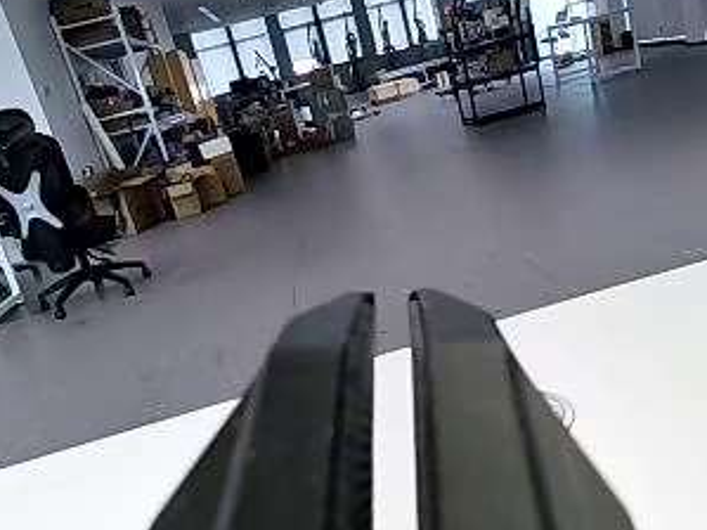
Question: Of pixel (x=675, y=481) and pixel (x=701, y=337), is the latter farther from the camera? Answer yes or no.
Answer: Yes.

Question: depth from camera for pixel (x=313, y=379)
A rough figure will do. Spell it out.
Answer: Seven centimetres.

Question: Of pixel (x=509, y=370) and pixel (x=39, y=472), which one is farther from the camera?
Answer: Pixel (x=39, y=472).

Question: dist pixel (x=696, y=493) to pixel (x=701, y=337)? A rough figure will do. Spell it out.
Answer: Eighteen centimetres.

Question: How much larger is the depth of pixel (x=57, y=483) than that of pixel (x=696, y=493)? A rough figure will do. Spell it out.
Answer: Twenty-three centimetres.

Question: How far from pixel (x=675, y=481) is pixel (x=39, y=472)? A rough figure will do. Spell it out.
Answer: Forty-eight centimetres.

